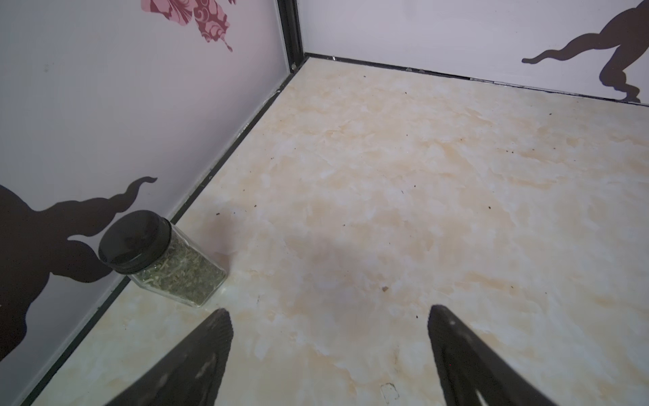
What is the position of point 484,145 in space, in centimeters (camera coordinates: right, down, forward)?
(22.9, -6.5, 33.3)

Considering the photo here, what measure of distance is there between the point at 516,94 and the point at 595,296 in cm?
32.2

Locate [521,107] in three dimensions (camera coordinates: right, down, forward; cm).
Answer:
(32.2, -13.4, 37.7)

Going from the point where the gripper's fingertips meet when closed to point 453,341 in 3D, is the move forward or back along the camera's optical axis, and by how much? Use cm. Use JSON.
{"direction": "back", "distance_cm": 1.7}

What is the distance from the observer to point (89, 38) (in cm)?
22.5

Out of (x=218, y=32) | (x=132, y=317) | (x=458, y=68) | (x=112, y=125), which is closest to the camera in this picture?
(x=132, y=317)

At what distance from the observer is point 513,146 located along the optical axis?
1.084 ft

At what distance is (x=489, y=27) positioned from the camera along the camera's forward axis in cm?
39.8

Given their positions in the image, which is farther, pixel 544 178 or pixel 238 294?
pixel 544 178

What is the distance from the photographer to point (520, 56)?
410 mm

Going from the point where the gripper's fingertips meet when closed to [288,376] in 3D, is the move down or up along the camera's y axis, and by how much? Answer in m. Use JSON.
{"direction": "down", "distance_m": 0.098}

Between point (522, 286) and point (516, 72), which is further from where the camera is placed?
point (516, 72)

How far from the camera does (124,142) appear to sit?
0.907 feet

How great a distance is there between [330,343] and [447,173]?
24.5 centimetres

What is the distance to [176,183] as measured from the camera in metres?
0.349

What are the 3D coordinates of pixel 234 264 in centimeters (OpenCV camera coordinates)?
(-10.7, 7.4, 25.6)

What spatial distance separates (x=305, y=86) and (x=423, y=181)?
288 mm

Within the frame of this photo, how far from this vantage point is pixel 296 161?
0.338m

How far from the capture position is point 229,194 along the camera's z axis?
1.016ft

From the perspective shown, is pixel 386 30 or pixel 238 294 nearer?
pixel 238 294

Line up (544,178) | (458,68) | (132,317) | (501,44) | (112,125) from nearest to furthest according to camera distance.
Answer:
1. (132,317)
2. (112,125)
3. (544,178)
4. (501,44)
5. (458,68)

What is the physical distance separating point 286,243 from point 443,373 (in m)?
0.205

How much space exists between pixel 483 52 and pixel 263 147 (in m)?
0.438

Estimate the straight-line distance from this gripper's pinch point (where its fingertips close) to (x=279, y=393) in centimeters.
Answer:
15.0

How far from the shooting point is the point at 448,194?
0.955ft

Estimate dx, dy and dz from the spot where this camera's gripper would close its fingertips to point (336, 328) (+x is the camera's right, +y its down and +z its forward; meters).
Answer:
(0.008, 0.069, 0.121)

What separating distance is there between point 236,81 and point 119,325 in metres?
0.366
